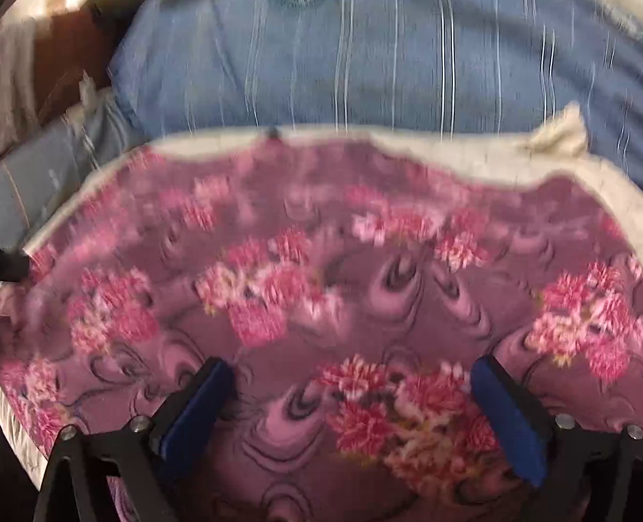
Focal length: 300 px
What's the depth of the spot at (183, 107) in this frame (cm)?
46.3 cm
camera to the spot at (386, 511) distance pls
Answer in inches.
2.5 in
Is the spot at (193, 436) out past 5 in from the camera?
no
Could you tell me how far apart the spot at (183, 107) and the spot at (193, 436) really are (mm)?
565 mm
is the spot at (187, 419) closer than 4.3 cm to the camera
no
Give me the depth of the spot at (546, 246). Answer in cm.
11.2 cm
